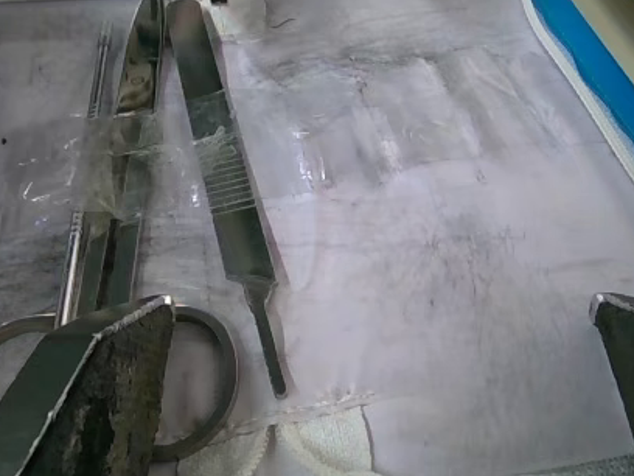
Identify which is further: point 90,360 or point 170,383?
point 170,383

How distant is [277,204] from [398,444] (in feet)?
0.165

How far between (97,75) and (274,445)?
3.85 inches

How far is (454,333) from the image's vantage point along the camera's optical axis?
0.102 metres

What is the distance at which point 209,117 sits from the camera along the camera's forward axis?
0.432ft

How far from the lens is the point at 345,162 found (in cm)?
12.3

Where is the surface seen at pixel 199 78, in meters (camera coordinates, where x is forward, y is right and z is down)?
(0.139, -0.026, -0.036)

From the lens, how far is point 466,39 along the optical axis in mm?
147

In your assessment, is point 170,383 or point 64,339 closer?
point 64,339

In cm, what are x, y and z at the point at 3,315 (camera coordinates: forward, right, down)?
(10.6, -5.5, 1.3)

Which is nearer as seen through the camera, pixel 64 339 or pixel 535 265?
pixel 64 339

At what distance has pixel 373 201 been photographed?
0.117 meters

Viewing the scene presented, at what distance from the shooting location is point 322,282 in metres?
0.107

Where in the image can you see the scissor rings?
(177, 377)

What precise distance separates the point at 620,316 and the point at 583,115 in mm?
54

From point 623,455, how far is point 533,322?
2.5 centimetres

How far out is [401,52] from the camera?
14.8 centimetres

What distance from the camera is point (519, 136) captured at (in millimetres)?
124
